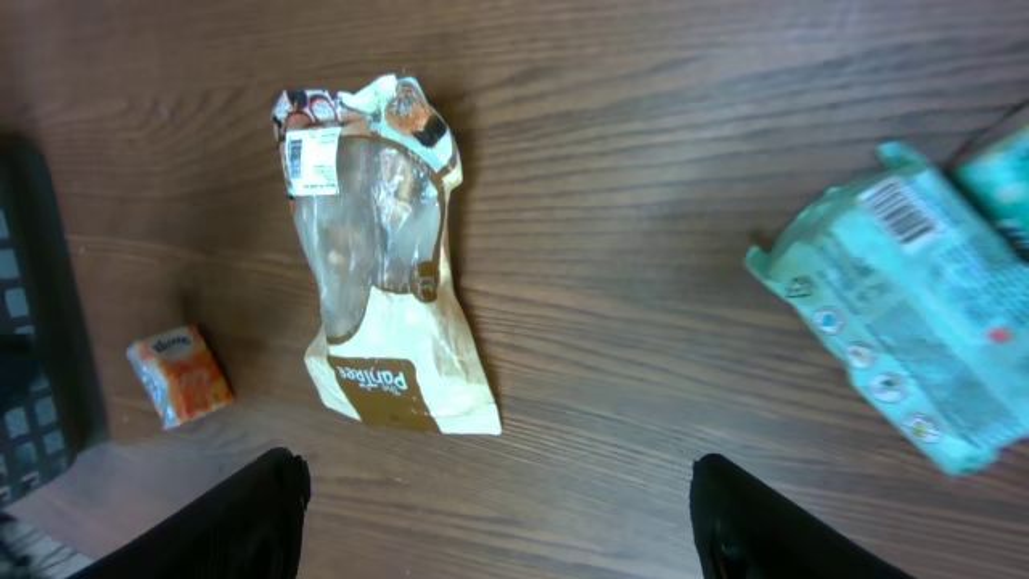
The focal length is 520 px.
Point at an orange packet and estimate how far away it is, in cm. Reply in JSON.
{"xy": [169, 356], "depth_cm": 41.6}
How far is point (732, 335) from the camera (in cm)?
26.3
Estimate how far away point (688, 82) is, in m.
0.246
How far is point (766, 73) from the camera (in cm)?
23.2
